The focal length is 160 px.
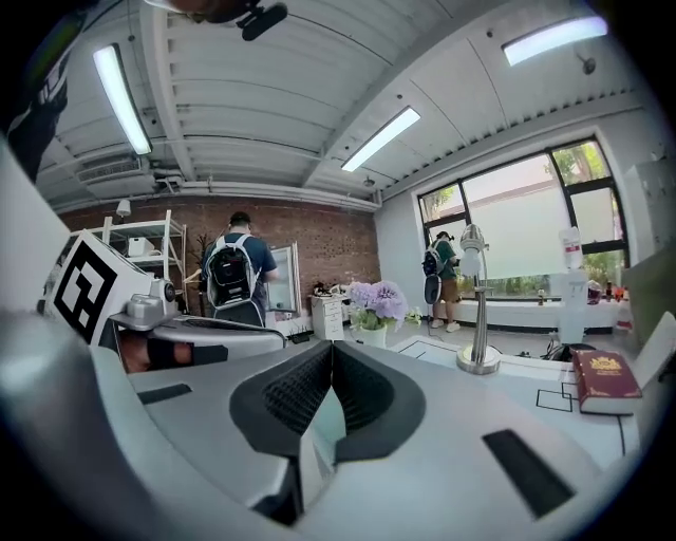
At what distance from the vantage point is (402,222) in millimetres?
3116

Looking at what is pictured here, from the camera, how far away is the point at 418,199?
2.98 m

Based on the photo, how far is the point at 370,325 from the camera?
314mm

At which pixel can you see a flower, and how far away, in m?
(373, 304), 0.289 m

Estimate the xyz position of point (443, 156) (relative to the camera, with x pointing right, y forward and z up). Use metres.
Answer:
(1.812, 2.086, 1.844)

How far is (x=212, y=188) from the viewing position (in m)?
1.86

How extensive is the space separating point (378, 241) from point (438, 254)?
1771mm

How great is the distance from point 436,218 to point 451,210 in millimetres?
323

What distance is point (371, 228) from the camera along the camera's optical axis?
3677 millimetres

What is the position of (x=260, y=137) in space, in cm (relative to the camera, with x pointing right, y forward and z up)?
(-95.2, 159.2, 162.4)

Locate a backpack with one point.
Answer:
(233, 278)

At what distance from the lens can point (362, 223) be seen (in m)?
3.56

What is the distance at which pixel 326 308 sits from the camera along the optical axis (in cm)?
234.3

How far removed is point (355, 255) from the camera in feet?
11.10

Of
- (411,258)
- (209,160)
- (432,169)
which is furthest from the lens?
(411,258)

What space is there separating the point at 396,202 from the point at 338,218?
4.314ft

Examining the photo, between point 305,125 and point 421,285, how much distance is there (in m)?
3.16

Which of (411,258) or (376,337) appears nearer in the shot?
(376,337)

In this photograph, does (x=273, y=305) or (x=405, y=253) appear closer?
(x=273, y=305)
